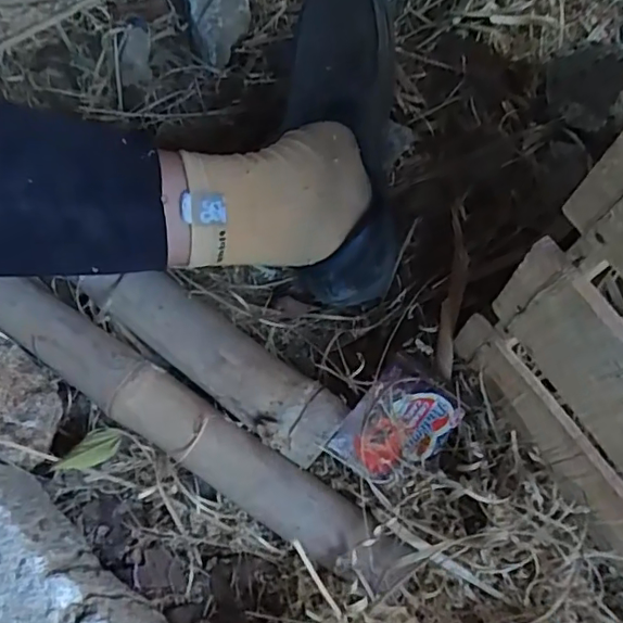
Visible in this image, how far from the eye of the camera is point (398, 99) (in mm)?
572

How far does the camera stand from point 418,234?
0.519m

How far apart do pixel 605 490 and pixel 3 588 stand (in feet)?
1.168

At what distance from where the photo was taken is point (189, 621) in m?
0.428

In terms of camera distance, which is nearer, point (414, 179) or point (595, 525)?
point (595, 525)

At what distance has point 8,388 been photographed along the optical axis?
44.3 cm

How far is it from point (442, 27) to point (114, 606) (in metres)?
0.554

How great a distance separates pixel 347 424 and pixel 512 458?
0.117 metres

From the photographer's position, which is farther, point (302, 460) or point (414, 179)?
point (414, 179)

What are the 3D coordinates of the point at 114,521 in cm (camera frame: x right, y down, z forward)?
(-14.5, 15.4, 45.2)

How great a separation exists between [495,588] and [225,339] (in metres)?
0.250

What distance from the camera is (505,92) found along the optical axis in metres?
0.564

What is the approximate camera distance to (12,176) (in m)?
0.366

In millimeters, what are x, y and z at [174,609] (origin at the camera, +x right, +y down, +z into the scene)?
(-96, 208, 432)

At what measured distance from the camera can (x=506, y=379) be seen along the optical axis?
1.364ft

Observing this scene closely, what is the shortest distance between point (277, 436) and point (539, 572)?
192mm

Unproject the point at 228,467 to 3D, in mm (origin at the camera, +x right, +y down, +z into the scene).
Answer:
(-58, 108, 428)

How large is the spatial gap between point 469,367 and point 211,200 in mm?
228

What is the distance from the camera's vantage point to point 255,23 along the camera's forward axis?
615mm

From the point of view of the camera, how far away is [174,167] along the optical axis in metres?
0.420
